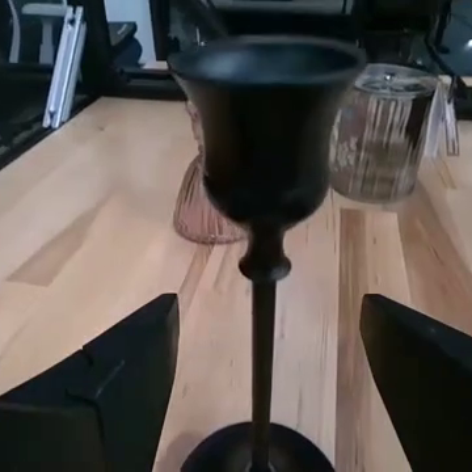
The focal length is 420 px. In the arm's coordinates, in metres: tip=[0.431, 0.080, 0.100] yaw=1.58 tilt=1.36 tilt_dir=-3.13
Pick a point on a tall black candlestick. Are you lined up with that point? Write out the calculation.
Tall black candlestick: at (265, 125)
Going straight down, the gripper lands at: (277, 310)
Error right in the picture ~ -0.005 m
Error up in the picture ~ -0.024 m (as if seen from straight overhead; perspective puts the point's pixel above the landing spot)
Picture right, in the arm's axes = (cos(yaw), sin(yaw)) = (cos(1.58), sin(1.58)) = (-0.009, 1.000)
Picture up, in the arm's axes = (-sin(yaw), cos(yaw)) = (-1.000, -0.009)
Move = error right * picture right + error up * picture up = -0.005 * (-0.009, 1.000) + (-0.024) * (-1.000, -0.009) = (0.024, -0.005) m
Target = tip + move = (0.431, 0.080) + (0.024, -0.005) = (0.455, 0.075) m
Distance to move = sqrt(0.024**2 + (-0.005)**2) = 0.025 m
Lined up (within 0.02 m)? 0.025 >= 0.02, so no
